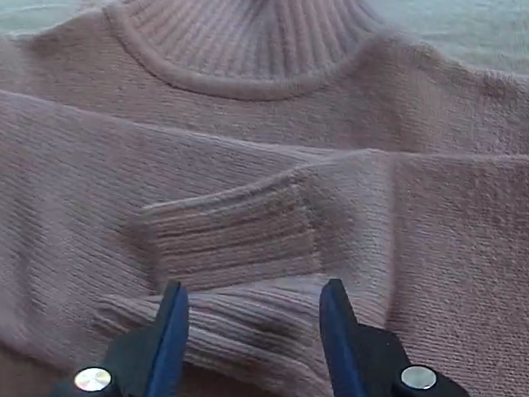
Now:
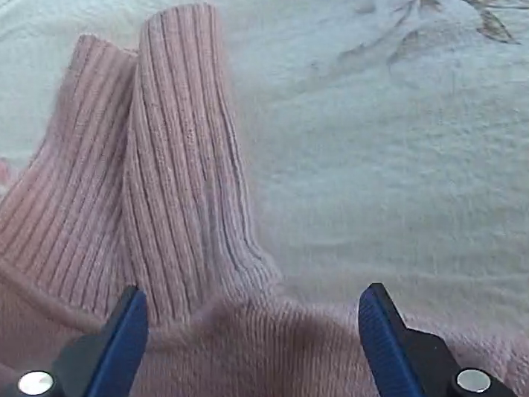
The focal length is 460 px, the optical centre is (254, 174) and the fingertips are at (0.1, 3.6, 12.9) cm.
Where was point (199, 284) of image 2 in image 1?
[342, 43]
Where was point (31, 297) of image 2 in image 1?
[157, 67]
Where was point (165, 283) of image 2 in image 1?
[310, 41]
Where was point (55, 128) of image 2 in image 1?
out of view
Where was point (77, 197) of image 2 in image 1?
[212, 3]
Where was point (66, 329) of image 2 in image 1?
[193, 90]
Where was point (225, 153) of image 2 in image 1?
out of view
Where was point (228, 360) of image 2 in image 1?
[371, 88]
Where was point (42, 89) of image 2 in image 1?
out of view
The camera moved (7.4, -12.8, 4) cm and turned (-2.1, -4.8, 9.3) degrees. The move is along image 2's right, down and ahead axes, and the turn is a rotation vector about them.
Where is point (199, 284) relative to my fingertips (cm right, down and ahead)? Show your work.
In image 1: (342, 43)
Lens distortion: small
With the camera's turn undone = (342, 43) rotated by (2.1, 4.8, -9.3) degrees = (359, 6)
Parallax in y = 6 - 284 = -278 px
Pixels from centre = 6 - 174 = -168 px
Depth = (focal length * move down - pixels from centre * move ahead) / parallax = (460 * (-12.8) - (-168) * 4) / (-278) = (-5888 - (-672)) / (-278) = -5216 / (-278) = 18.8 cm
Right of the camera = (x - centre x) * depth / focal length = (199 - 254) * 18.8 / 460 = -2.2 cm
Down from the camera = (y - centre y) * depth / focal length = (284 - 174) * 18.8 / 460 = 4.5 cm
From the fingertips = (right, down, depth) - fingertips = (-2.2, 4.5, 18.8) - (0.1, 3.6, 12.9) = (-2.3, 0.9, 5.9) cm
If I closed now, would that point be between the fingertips? no
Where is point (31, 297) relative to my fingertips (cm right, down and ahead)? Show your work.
In image 1: (157, 67)
Lens distortion: too large to triangulate
Estimated depth: about 21.5 cm
Right of the camera: about -11.7 cm
Down from the camera: about 6.5 cm
From the fingertips = (right, down, depth) - fingertips = (-11.7, 6.5, 21.5) - (0.1, 3.6, 12.9) = (-11.8, 2.9, 8.6) cm
If I closed now, would that point be between the fingertips? no
